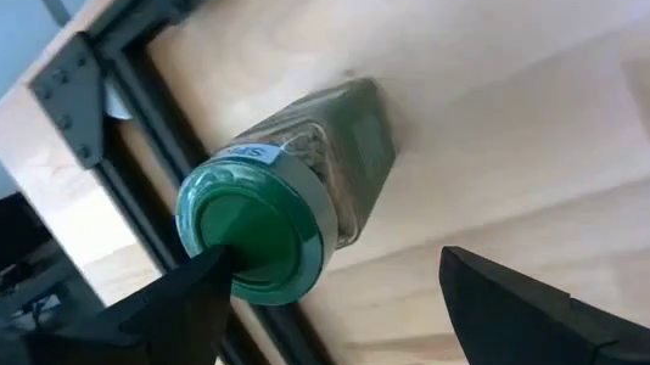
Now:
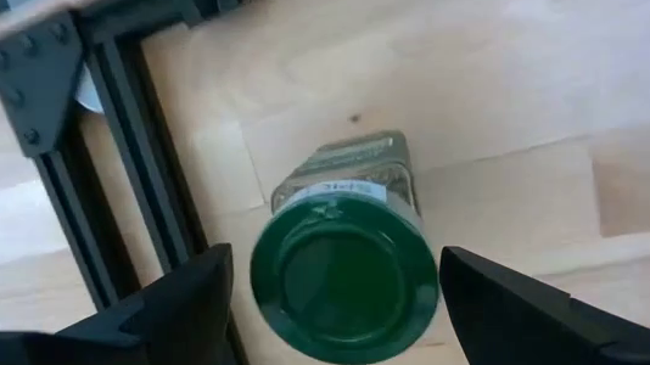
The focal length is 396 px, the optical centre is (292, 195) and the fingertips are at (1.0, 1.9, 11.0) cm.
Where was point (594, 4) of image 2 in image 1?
out of view
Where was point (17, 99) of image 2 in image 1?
[64, 122]
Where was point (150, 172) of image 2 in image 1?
[178, 161]
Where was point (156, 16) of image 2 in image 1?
[145, 23]
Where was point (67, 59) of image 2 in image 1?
[90, 79]
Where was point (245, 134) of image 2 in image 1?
[252, 110]
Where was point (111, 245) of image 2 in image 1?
[169, 231]
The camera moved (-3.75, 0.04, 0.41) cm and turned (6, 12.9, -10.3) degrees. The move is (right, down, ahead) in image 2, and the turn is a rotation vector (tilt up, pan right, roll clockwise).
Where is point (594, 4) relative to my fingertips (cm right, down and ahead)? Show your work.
In image 1: out of view, so can't triangulate
Depth ≈ 15.2 cm
Right of the camera ≈ 11.8 cm
Down from the camera ≈ -7.5 cm
From the fingertips = (right, down, depth) − fingertips = (11.8, -7.5, 15.2) − (1.0, 1.9, 11.0) = (10.8, -9.4, 4.2) cm
Between the fingers? no
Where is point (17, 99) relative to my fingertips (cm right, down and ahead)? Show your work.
In image 1: (64, 122)
Lens distortion: small
With the camera's turn undone = (64, 122) rotated by (-6, -12.9, 10.3) degrees = (-51, 101)
Shift in x = -51 − 17 = -68 px
Pixels from centre = -51 − 292 = -343 px
Depth = (focal length × move right − pixels from centre × move ahead) ÷ shift = (396 × (-3.75) − (-343) × 0.41) ÷ (-68) = (-1485 − (-140.63)) ÷ (-68) = -1344.37 ÷ (-68) = 19.8 cm
Right of the camera ≈ -14.0 cm
Down from the camera ≈ -4.9 cm
From the fingertips = (right, down, depth) − fingertips = (-14.0, -4.9, 19.8) − (1.0, 1.9, 11.0) = (-15.0, -6.8, 8.8) cm
Between the fingers? no
